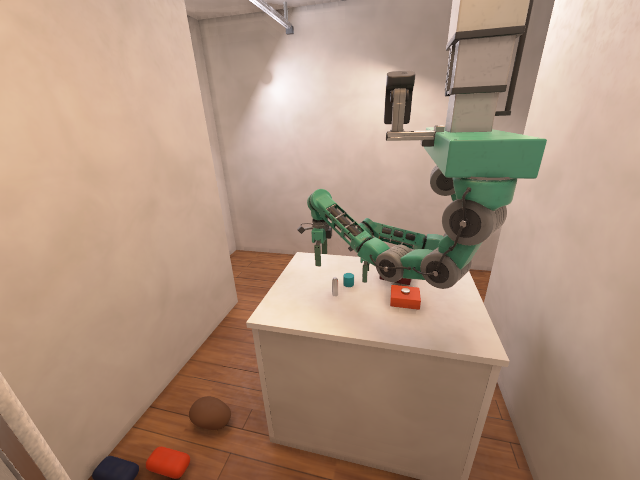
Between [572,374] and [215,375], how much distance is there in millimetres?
2010

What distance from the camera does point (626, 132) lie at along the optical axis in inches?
38.35

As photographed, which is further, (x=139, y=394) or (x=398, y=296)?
(x=139, y=394)

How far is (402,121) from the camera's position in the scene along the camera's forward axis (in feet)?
2.830

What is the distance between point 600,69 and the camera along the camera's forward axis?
44.17 inches

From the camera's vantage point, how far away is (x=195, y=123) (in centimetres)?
206.3

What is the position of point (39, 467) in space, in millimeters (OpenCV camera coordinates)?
(-559, 453, 570)

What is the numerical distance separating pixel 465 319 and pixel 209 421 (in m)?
1.476

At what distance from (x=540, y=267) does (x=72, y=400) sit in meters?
2.389

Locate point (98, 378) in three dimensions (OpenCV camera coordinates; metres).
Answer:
(-1.146, 0.716, 1.479)

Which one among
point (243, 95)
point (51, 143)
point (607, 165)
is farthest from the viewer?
point (243, 95)

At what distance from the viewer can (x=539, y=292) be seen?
4.775ft

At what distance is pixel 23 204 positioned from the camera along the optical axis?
1130 mm

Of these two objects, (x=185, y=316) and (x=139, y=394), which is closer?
(x=139, y=394)

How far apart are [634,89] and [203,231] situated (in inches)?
93.67

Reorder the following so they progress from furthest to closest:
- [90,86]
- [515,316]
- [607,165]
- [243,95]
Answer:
[243,95], [515,316], [90,86], [607,165]

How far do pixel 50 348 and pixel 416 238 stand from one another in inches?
65.89

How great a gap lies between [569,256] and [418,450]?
1.103m

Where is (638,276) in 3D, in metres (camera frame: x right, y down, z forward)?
(0.990, 0.113, 0.889)

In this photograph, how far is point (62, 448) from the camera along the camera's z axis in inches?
52.43

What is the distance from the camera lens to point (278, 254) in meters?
3.777

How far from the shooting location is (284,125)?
123.17 inches

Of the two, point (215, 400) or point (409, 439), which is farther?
point (215, 400)
